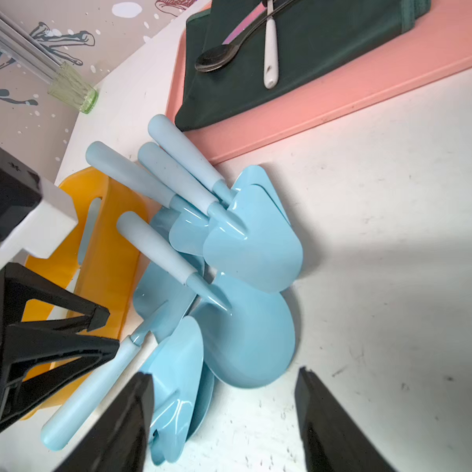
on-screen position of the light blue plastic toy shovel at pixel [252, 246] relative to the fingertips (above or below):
Above
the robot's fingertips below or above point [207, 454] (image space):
Above
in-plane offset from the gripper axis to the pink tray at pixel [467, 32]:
Right 16 cm / up 12 cm
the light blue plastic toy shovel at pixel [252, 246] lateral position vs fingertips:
Right 2 cm
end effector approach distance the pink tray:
15 cm
